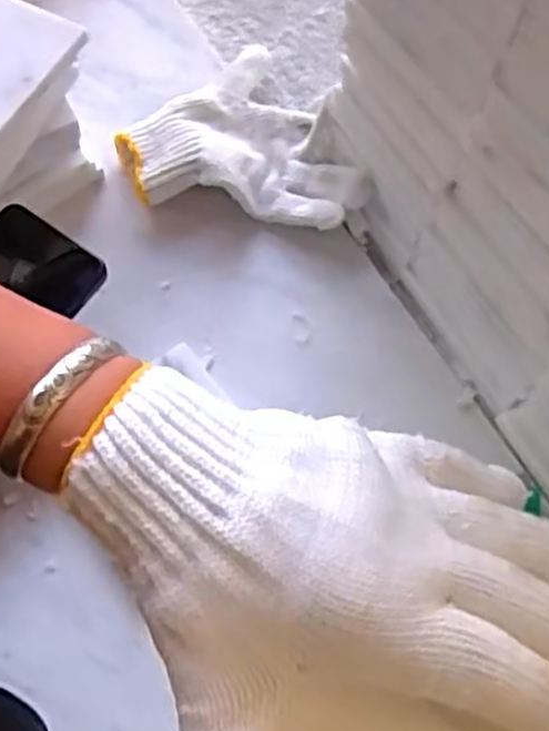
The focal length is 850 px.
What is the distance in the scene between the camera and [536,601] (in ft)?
0.92

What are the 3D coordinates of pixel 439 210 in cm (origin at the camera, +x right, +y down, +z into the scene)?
(8.9, -8.6, 46.8)

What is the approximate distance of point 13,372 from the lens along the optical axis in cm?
26.9

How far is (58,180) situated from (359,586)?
1.226ft

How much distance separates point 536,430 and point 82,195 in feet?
1.05

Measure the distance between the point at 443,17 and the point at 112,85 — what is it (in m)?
0.29

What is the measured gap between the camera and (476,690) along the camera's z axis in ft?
0.86

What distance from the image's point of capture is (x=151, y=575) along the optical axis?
0.852 feet

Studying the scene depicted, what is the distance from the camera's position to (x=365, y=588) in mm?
257

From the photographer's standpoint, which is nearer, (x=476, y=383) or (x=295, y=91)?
(x=476, y=383)

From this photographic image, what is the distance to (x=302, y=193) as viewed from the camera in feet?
1.81

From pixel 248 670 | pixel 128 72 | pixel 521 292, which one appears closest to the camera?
pixel 248 670

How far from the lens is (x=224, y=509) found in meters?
0.26

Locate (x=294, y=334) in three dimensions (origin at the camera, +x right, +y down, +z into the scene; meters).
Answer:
(0.011, -0.021, 0.526)

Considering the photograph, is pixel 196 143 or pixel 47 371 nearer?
pixel 47 371

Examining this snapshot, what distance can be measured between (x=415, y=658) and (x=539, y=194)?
0.681 feet

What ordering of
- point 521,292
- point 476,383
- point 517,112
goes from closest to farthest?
point 517,112
point 521,292
point 476,383

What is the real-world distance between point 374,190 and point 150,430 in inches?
12.26

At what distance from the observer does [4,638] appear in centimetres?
46.0

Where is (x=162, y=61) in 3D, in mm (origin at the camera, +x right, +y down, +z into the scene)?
(-82, -222, 591)

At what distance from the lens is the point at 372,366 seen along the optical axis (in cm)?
52.2

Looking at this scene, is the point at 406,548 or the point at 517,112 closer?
the point at 406,548

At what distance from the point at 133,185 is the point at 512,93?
10.50 inches
